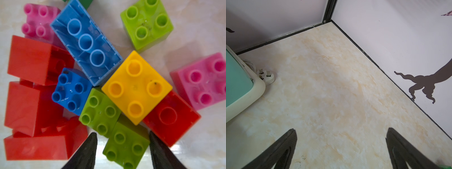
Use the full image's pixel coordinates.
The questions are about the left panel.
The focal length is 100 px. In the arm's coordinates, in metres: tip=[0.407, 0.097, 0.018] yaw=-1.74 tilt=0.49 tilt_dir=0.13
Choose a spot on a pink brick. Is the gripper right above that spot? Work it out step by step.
Pink brick: at (205, 80)
Where the gripper would land: (123, 137)
Offset right in the image ≈ 0.063 m
Offset up in the image ≈ 0.052 m
Image right, in the arm's axes = (cos(yaw), sin(yaw)) = (cos(-1.74), sin(-1.74)) = (-0.168, -0.986)
Image up, in the arm's axes = (-sin(yaw), cos(yaw)) = (0.986, -0.168)
Move = offset right × image right + offset up × image up = 0.063 × (-0.168, -0.986) + 0.052 × (0.986, -0.168) = (0.041, -0.071) m
Goal = tip + move = (0.407, 0.097) + (0.041, -0.071) = (0.448, 0.026) m
Length of the move = √(0.041² + (-0.071)²) = 0.082 m
Lined up (within 0.02 m)? 0.082 ≥ 0.02, so no
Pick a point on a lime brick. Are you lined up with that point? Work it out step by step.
Lime brick: at (146, 23)
Where the gripper would land: (123, 137)
Offset right in the image ≈ 0.020 m
Offset up in the image ≈ 0.094 m
Image right, in the arm's axes = (cos(yaw), sin(yaw)) = (cos(-1.74), sin(-1.74)) = (-0.168, -0.986)
Image up, in the arm's axes = (-sin(yaw), cos(yaw)) = (0.986, -0.168)
Move = offset right × image right + offset up × image up = 0.020 × (-0.168, -0.986) + 0.094 × (0.986, -0.168) = (0.089, -0.036) m
Goal = tip + move = (0.407, 0.097) + (0.089, -0.036) = (0.496, 0.061) m
Length of the move = √(0.089² + (-0.036)²) = 0.096 m
Lined up (within 0.02 m)? 0.096 ≥ 0.02, so no
